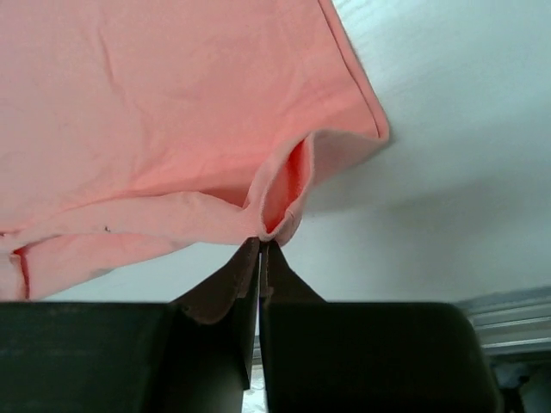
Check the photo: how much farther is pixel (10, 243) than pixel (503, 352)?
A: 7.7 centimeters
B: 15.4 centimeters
B

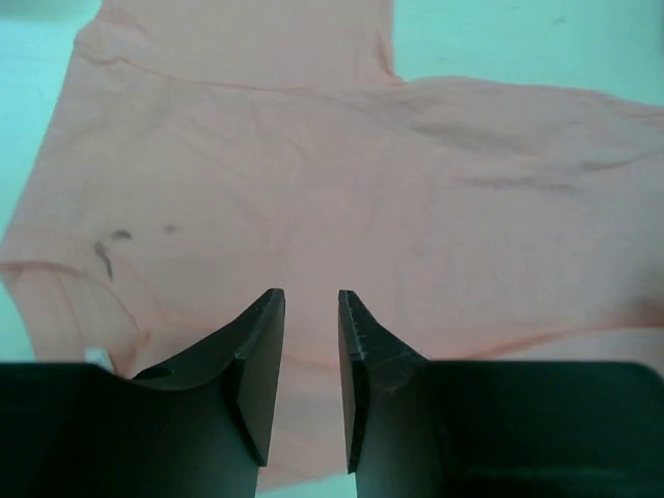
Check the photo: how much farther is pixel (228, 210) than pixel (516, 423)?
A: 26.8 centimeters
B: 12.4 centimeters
A

